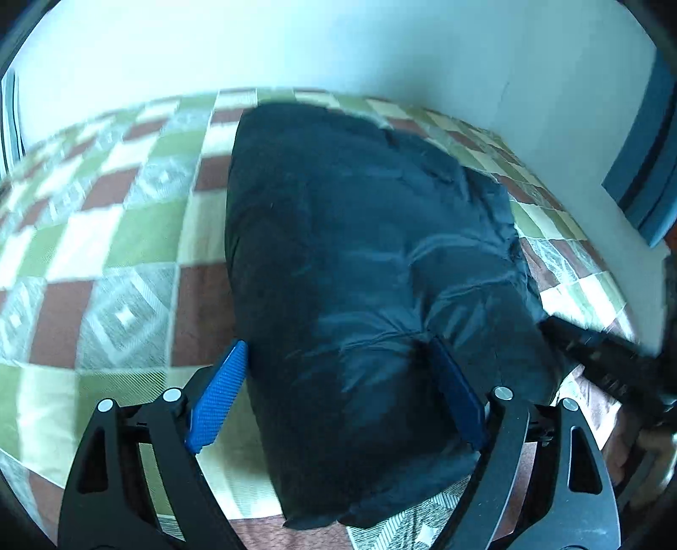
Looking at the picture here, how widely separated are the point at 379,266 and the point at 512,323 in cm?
9.2

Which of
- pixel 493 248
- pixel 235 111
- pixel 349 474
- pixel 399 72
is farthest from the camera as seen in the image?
pixel 399 72

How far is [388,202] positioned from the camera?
15.9 centimetres

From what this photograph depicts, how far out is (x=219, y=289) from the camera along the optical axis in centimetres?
20.8

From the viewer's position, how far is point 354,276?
0.12m

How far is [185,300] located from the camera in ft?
0.63

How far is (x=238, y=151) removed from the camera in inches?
7.63

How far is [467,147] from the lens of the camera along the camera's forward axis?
22.06 inches

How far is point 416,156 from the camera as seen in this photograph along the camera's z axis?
0.656 ft

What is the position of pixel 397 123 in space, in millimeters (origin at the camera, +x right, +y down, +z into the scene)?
(141, -353, 527)

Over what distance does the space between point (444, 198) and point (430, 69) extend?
2.497 ft

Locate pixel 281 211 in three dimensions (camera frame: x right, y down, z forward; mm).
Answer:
(-32, -35, 141)

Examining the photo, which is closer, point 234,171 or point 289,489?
point 289,489

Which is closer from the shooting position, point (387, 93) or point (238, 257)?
point (238, 257)

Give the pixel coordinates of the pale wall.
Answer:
(339, 46)

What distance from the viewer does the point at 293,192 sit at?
148mm

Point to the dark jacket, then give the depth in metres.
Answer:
[360,276], 0.123 metres

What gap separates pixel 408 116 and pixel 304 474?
73.8cm

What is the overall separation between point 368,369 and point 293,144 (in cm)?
16.5
